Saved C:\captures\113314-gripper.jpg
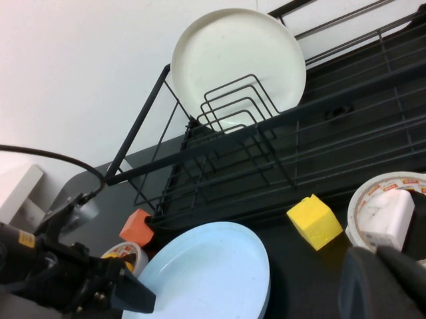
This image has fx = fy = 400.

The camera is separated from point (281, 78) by 57.5 cm.
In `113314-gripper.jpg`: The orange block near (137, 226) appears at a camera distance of 57.9 cm.
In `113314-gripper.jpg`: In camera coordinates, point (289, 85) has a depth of 57.4 cm.
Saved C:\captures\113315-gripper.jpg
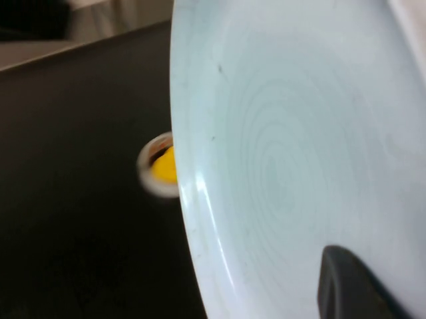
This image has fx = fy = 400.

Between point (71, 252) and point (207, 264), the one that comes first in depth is point (207, 264).
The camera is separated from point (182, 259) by 46.1 cm.
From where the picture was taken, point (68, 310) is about 42.1 cm away.
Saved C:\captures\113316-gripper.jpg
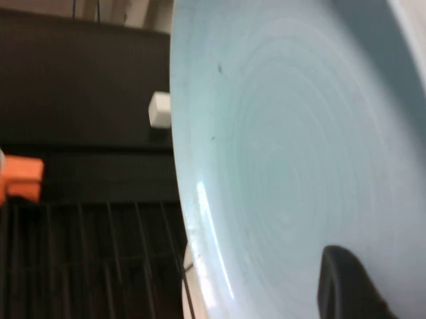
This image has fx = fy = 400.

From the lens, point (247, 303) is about 21.2 cm away.
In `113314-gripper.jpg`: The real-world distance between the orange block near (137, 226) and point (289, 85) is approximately 29.7 cm.
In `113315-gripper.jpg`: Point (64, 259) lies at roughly 45.4 cm from the camera.
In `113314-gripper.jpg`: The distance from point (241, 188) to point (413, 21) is 36.9 cm.
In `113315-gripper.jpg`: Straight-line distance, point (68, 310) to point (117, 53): 42.6 cm.
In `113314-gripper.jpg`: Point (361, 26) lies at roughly 63.1 cm from the camera.
